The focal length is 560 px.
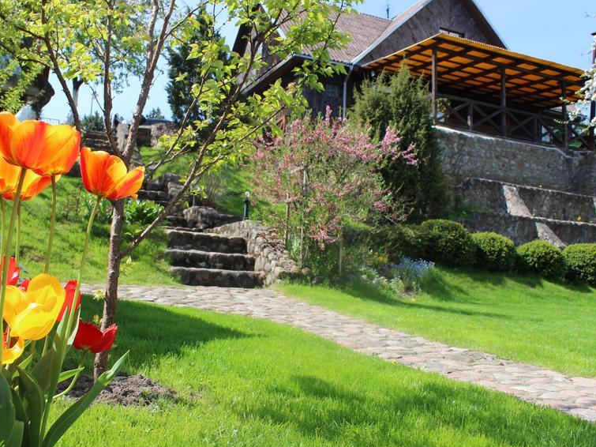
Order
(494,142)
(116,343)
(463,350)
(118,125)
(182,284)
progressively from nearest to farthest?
(116,343) → (463,350) → (182,284) → (494,142) → (118,125)

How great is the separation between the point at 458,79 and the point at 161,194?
47.5ft

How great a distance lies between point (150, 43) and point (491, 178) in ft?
60.6

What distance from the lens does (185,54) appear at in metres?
24.8

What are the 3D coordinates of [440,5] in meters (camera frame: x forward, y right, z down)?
(24.09, 6.12, -9.37)

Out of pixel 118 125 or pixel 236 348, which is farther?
pixel 118 125

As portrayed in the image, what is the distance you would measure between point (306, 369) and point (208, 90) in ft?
7.17

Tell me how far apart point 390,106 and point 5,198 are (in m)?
15.0

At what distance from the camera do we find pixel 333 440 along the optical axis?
2.76 m

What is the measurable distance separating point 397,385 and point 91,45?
3.13m

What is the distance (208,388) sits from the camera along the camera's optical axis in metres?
3.51

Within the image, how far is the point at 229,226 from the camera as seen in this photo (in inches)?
523

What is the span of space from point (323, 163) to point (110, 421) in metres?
9.48

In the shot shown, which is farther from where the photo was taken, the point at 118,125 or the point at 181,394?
the point at 118,125

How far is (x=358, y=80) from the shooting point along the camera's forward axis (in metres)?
21.3

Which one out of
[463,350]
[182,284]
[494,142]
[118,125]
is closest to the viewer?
[463,350]

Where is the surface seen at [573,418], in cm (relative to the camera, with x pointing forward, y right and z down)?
(366, 177, 125)

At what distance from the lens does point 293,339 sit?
563 centimetres

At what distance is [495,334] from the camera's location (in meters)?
7.67

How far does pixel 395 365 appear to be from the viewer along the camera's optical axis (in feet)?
16.6

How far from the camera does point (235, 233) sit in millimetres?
12989

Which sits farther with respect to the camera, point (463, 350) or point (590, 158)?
point (590, 158)

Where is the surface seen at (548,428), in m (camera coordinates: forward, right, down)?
(3.37, 1.48, 1.21)
